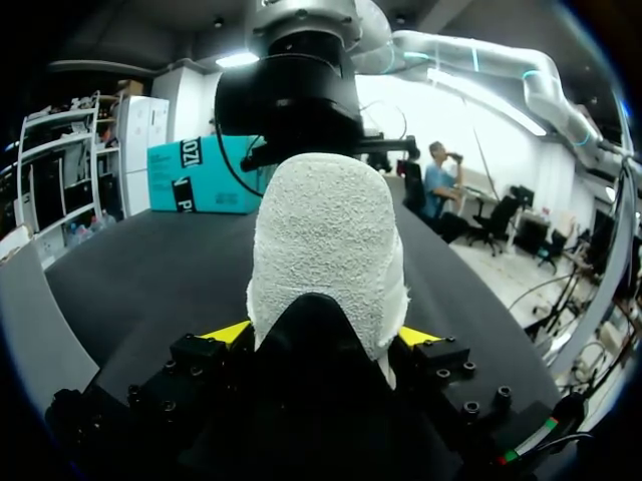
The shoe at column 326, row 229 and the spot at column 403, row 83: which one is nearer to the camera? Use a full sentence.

In the comparison between the shoe at column 326, row 229 and the spot at column 403, row 83, the closer to the camera is the shoe at column 326, row 229.

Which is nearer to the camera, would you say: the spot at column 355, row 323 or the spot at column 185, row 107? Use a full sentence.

Comparing how far the spot at column 355, row 323 and the spot at column 185, row 107 are from the camera, the nearer is the spot at column 355, row 323.

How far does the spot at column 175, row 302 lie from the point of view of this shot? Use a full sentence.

The estimated depth of the spot at column 175, row 302 from the camera is 15.0 centimeters.

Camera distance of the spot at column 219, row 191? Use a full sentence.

The spot at column 219, row 191 has a depth from the camera of 37.0 centimeters.

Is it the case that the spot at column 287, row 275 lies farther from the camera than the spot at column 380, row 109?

nope

